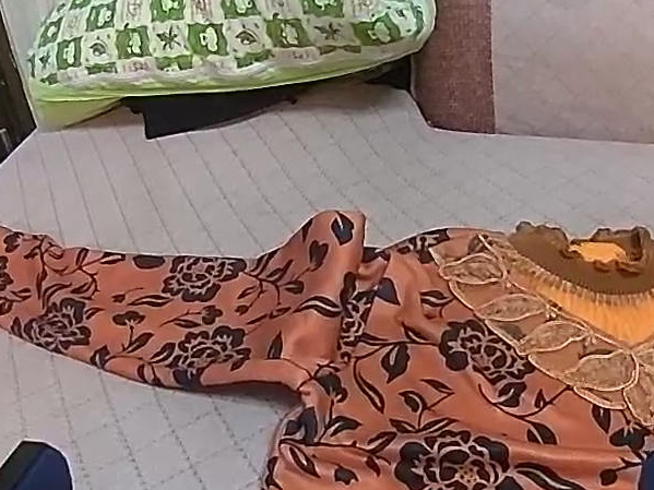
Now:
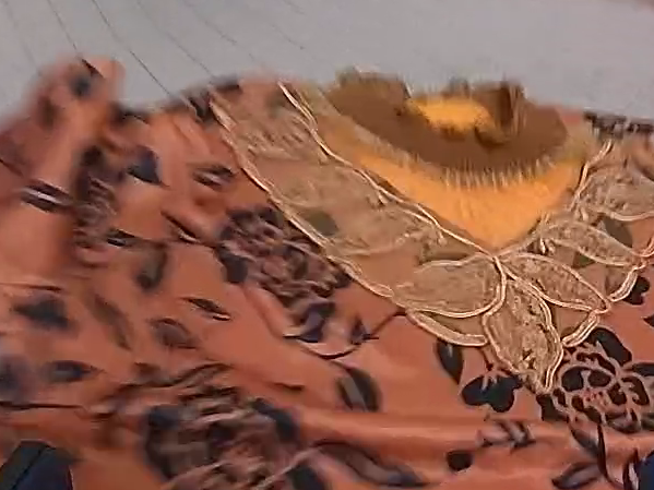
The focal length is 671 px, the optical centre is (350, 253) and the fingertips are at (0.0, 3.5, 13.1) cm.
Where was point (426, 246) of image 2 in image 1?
[584, 345]
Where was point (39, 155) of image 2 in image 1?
[313, 280]
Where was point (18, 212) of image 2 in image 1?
[307, 316]
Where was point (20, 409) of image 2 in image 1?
[309, 446]
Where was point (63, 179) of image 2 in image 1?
[336, 296]
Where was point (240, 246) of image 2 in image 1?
[458, 344]
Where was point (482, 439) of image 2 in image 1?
[624, 462]
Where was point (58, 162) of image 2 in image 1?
[332, 284]
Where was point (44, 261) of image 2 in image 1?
[326, 350]
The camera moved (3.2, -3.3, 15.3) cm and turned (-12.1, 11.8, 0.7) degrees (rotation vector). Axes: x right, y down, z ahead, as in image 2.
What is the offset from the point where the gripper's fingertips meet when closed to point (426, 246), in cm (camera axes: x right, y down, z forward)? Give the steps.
Match in image 1: (584, 345)
Lens distortion: too large to triangulate
Depth by eye ≈ 34.1 cm
Right of the camera = (x - centre x) × depth / focal length = (426 - 350) × 34.1 / 671 = 3.9 cm
Down from the camera = (y - centre y) × depth / focal length = (246 - 253) × 34.1 / 671 = -0.4 cm
Offset = (right, down, depth) - fingertips = (3.9, -0.4, 34.1) - (0.0, 3.5, 13.1) = (3.9, -3.9, 21.0) cm
Between the fingers? no
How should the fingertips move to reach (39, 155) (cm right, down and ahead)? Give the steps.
Match in image 1: (313, 280)
Lens distortion: too large to triangulate
Depth by eye ≈ 31.3 cm
Right of the camera ≈ -15.8 cm
Down from the camera ≈ -5.0 cm
Offset = (right, down, depth) - fingertips = (-15.8, -5.0, 31.3) - (0.0, 3.5, 13.1) = (-15.8, -8.5, 18.2) cm
Between the fingers? no
